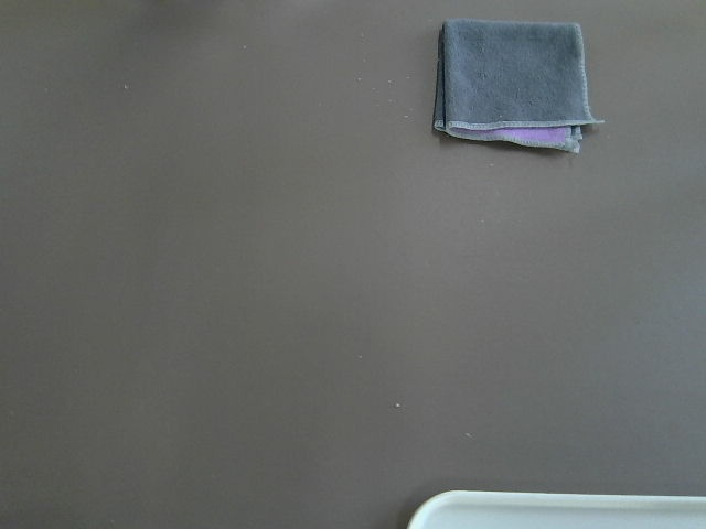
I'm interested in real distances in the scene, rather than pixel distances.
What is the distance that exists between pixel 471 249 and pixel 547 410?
12.9cm

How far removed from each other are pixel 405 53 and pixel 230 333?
0.29 m

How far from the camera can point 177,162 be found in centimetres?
42.7

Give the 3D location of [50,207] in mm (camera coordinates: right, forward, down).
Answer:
(-247, 414, -45)

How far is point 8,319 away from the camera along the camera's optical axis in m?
0.38

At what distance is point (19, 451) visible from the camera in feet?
1.15

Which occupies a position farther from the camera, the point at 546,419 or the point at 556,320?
the point at 556,320

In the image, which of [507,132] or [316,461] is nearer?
[316,461]

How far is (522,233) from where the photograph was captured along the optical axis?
402mm

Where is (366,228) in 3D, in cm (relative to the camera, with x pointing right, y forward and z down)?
(1.0, 40.5, -2.7)

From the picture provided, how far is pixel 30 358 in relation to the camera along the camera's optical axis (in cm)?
37.2

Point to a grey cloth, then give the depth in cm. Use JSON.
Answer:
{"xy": [509, 84], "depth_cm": 43.9}

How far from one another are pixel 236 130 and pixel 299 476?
0.924 ft

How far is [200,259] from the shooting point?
397 millimetres

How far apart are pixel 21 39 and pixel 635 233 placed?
1.868 feet

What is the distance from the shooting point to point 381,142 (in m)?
0.43

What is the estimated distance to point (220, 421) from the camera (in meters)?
0.35

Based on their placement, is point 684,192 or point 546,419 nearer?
point 546,419
